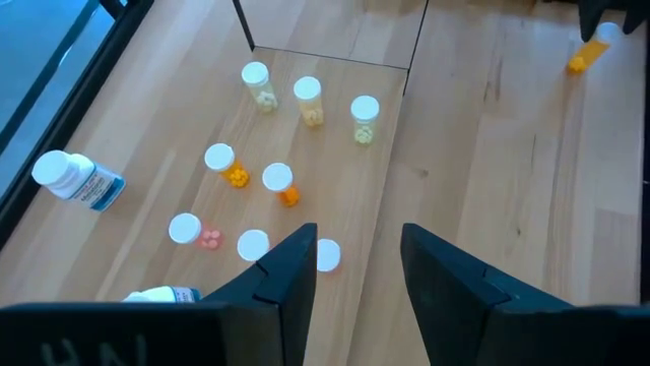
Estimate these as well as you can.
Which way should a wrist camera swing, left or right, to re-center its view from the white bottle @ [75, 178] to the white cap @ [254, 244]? right
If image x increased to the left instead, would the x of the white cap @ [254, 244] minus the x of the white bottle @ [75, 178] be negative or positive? negative
